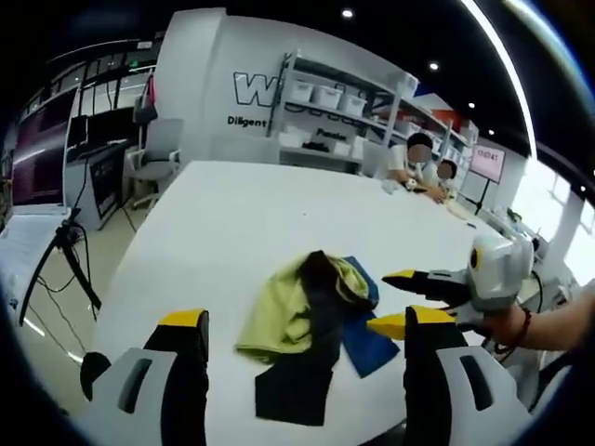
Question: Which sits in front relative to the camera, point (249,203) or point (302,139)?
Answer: point (249,203)

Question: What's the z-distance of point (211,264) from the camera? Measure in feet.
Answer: ~1.2 feet

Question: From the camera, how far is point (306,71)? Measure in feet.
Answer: ~6.9 feet

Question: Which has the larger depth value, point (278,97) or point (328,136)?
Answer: point (328,136)

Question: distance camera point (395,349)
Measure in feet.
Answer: ~0.8 feet

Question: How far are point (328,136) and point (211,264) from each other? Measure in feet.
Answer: ~9.5 feet

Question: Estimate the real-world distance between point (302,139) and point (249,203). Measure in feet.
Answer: ~6.4 feet

